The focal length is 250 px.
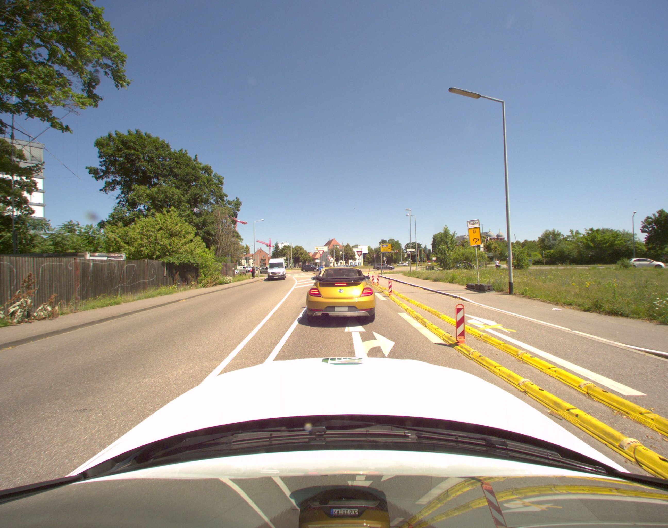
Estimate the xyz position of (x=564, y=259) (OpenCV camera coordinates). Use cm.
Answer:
(5522, -73, 6107)

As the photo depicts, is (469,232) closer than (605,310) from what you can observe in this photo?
No

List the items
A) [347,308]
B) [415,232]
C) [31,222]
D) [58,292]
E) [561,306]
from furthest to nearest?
[415,232]
[31,222]
[58,292]
[561,306]
[347,308]

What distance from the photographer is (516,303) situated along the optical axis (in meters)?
8.89

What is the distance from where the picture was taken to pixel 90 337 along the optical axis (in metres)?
6.16

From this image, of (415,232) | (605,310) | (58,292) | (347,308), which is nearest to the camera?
(347,308)

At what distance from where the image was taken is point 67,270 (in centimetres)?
942

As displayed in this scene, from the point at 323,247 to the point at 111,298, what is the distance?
26.5 m

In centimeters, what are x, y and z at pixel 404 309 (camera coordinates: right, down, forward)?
(216, 154, 825)

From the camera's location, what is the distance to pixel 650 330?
5.21m

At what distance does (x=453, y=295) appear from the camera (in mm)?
11188

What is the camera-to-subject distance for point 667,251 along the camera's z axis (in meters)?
49.6

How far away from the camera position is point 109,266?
11126 millimetres

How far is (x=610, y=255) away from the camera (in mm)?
55098

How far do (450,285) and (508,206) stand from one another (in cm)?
583

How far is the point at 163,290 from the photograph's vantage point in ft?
47.0

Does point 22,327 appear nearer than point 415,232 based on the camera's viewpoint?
Yes

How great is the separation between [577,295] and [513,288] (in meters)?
2.03

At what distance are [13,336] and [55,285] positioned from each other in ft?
12.1

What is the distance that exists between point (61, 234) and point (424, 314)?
3067 cm

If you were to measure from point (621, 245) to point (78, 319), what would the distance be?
7907 centimetres

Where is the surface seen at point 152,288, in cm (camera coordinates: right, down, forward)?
(-1042, 144, 1403)

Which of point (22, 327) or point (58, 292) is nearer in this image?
point (22, 327)
